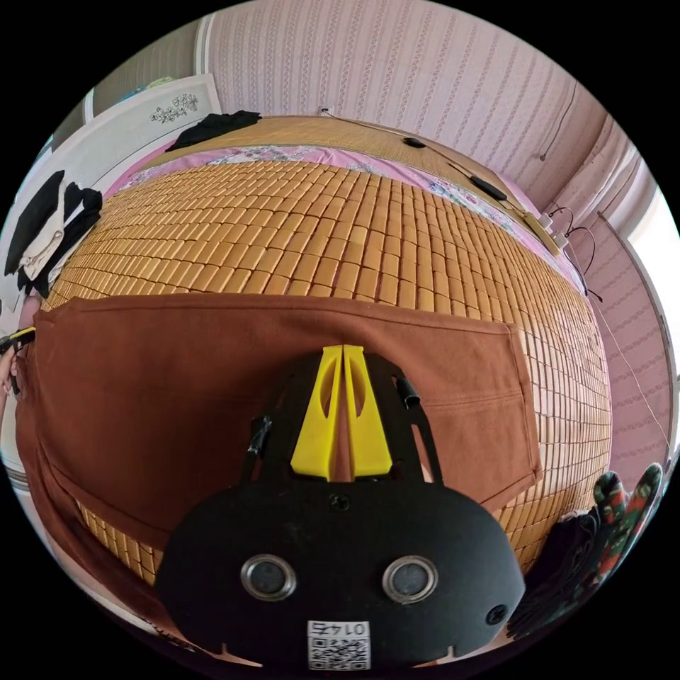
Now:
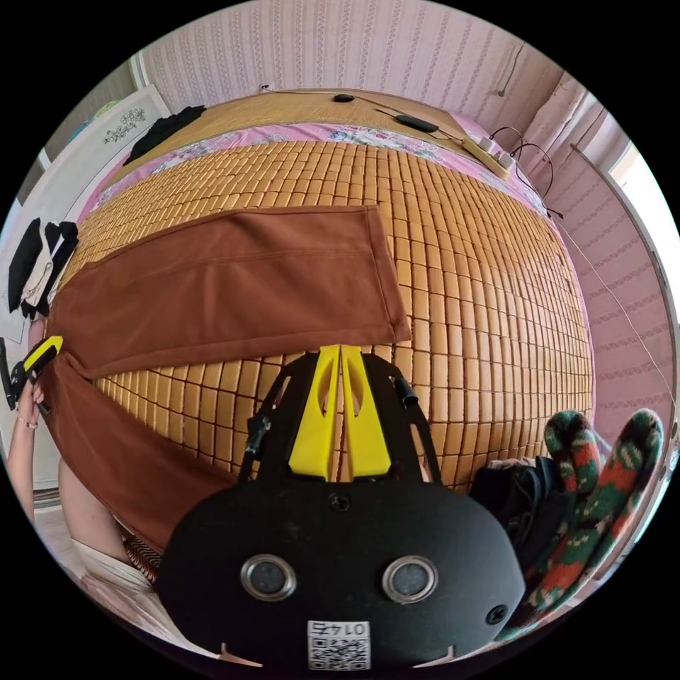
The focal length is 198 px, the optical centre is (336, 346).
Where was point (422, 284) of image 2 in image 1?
[542, 379]
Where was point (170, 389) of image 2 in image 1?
hidden
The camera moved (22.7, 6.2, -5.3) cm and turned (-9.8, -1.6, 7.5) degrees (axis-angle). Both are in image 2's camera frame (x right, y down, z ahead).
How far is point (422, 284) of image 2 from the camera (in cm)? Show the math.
Same point in image 1: (542, 379)
Lens distortion: too large to triangulate
Depth by eye ≈ 26.7 cm
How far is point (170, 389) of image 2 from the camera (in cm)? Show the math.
Same point in image 1: hidden, so can't triangulate
Depth by eye ≈ 21.6 cm
